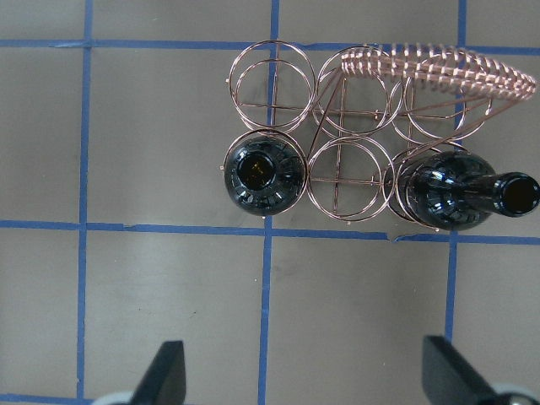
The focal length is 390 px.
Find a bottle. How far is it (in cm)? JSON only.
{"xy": [450, 190], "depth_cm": 31.9}
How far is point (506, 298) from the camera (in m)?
0.499
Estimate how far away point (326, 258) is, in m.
0.506
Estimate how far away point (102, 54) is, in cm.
50.6
